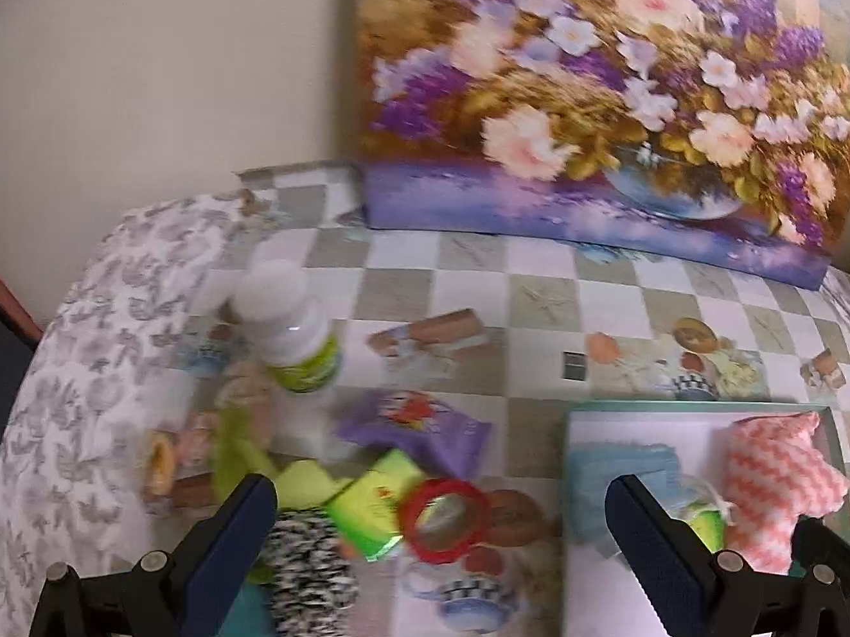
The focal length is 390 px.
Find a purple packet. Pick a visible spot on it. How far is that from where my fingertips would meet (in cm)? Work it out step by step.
Where the fingertips would meet: pixel (437, 467), depth ≈ 13.1 cm
Purple packet: pixel (420, 432), depth ≈ 23.6 cm
Forward = object depth - fingertip depth = 23.6 - 13.1 = 10.5 cm
Right of the fingertips ≈ -1.0 cm
Down from the fingertips ≈ 0.6 cm
Straight-line distance = √(forward² + right² + down²) = √(10.5² + (-1.0)² + 0.6²) = 10.6 cm
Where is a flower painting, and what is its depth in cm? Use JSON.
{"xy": [620, 85], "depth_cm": 25.4}
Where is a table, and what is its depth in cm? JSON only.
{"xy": [543, 302], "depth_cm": 33.3}
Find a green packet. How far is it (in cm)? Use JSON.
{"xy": [376, 508], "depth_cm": 22.7}
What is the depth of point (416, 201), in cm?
36.0
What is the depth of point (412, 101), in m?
0.292
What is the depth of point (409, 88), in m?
0.283
